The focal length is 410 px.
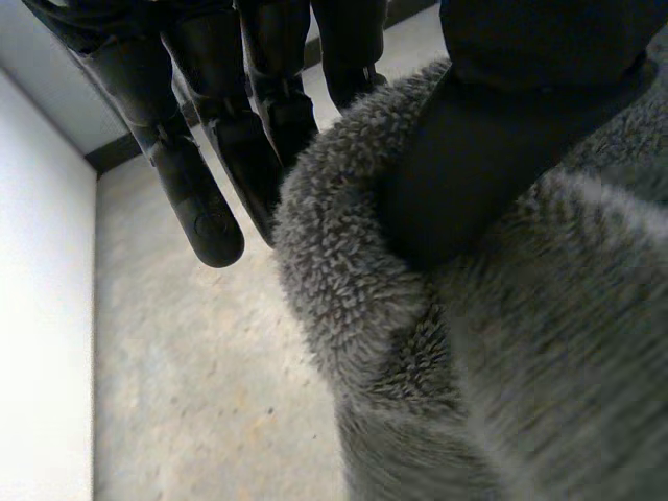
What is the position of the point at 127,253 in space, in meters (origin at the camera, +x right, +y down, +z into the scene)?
(-0.508, -0.002, 1.000)

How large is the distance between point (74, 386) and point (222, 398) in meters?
0.30

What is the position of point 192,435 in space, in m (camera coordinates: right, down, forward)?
(-0.228, 0.292, 0.653)

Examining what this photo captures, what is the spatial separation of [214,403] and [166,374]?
0.13 metres

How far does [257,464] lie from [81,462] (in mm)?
323

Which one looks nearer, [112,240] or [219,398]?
[219,398]

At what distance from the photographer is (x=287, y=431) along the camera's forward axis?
1.990 feet

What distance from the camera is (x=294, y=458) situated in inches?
22.79

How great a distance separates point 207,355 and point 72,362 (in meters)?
0.27

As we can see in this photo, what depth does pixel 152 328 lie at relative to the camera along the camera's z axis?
824 millimetres

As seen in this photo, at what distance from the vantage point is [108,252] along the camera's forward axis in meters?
1.03

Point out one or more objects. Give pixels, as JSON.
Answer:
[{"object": "towel", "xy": [501, 364]}]

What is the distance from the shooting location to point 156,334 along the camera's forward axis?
31.91 inches

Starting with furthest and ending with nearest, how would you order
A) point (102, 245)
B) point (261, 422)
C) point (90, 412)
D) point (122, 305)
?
point (102, 245) > point (122, 305) > point (90, 412) > point (261, 422)

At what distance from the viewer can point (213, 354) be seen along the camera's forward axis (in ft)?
2.42

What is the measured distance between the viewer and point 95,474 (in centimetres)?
67.5

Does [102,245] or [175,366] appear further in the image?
[102,245]

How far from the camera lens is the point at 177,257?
93.1cm
